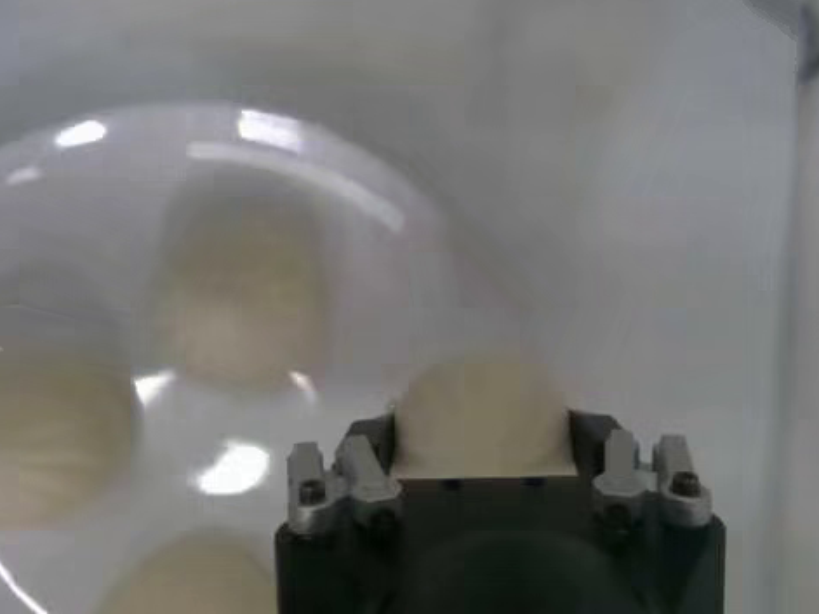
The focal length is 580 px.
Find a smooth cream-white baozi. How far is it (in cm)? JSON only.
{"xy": [21, 428], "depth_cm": 26.1}
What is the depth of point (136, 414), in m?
0.278
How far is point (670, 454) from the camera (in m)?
0.170
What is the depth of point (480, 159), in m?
0.319
